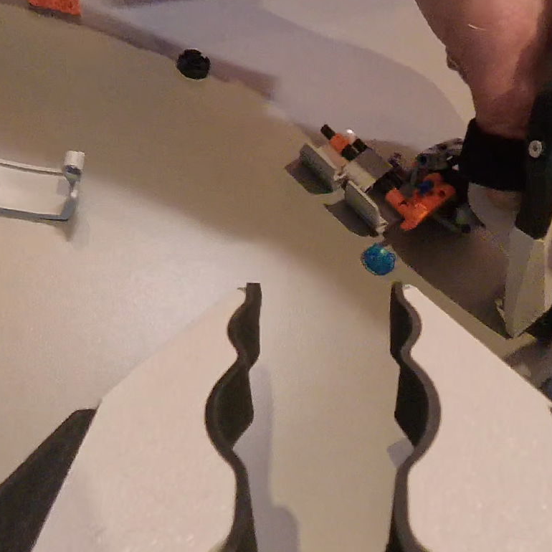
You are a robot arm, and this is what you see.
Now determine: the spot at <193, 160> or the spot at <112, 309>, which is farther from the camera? the spot at <193, 160>
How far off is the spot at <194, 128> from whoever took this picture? 29.4 cm
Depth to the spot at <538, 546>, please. 6.5 cm
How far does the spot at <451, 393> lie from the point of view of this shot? 9.2 cm
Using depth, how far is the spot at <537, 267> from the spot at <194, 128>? 17.2 cm
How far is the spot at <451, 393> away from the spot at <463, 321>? 18.9 cm
